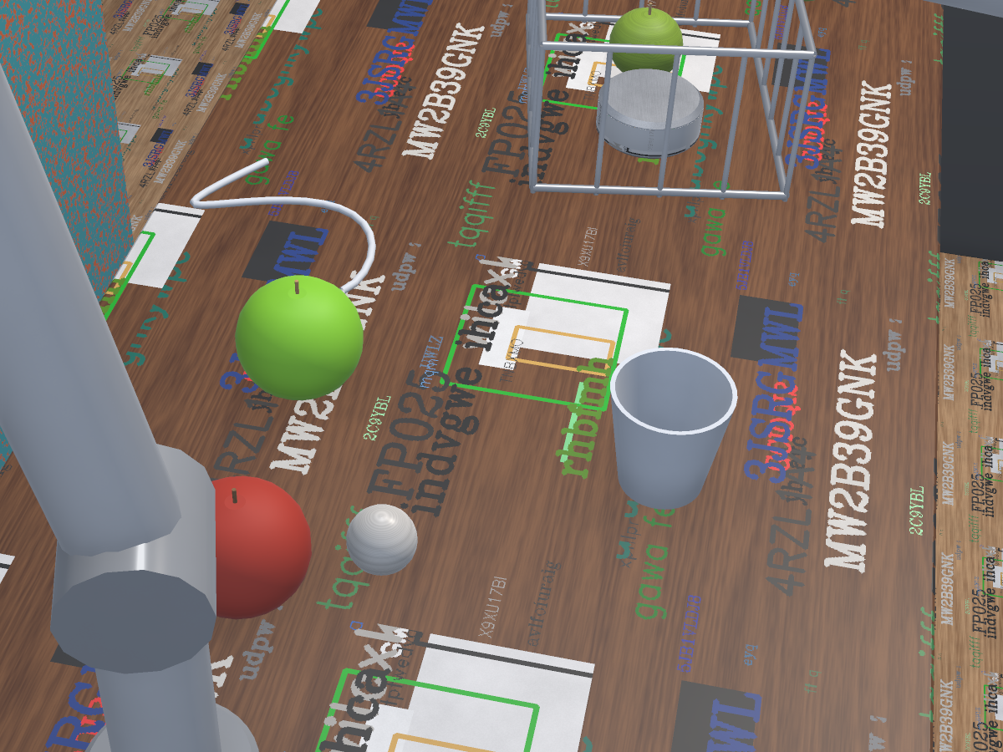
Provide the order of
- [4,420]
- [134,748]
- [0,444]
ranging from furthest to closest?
1. [0,444]
2. [134,748]
3. [4,420]

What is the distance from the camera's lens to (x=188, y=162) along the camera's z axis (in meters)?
1.327

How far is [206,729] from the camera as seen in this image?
0.841 m

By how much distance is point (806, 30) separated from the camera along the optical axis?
1.254 metres

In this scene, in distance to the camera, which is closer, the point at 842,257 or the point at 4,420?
the point at 4,420

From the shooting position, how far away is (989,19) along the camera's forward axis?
2.432 m

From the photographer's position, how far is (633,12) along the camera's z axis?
55.71 inches

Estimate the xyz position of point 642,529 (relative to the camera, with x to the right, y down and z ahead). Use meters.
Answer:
(0.088, 0.096, 1.063)

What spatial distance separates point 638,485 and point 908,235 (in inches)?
14.52

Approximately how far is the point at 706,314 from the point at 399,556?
13.21 inches

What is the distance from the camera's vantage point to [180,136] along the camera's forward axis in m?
2.868

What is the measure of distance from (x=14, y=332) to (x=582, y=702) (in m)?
0.448

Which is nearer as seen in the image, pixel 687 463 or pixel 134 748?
pixel 134 748

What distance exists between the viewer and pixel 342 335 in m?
1.096

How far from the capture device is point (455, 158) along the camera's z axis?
1.347 meters

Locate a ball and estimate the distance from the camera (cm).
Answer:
[381, 540], 99.8 cm

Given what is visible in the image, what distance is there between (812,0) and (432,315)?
0.555m

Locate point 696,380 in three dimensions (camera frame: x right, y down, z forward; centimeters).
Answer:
(12.4, 0.3, 107.6)
